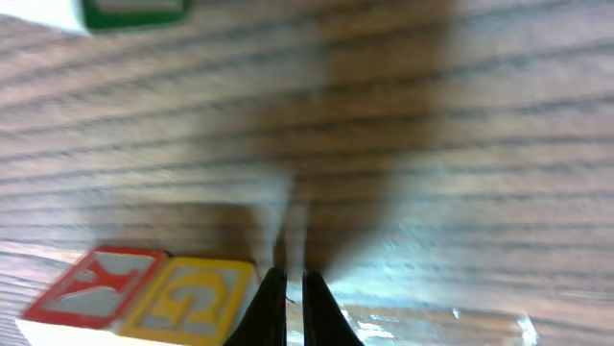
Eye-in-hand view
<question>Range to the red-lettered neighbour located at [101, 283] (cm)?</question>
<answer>9.4 cm</answer>
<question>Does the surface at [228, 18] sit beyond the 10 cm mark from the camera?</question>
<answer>No</answer>
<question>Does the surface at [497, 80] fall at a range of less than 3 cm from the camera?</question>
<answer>No</answer>
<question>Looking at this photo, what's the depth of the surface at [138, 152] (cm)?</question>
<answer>8.7 cm</answer>
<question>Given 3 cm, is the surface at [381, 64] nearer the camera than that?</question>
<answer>No</answer>
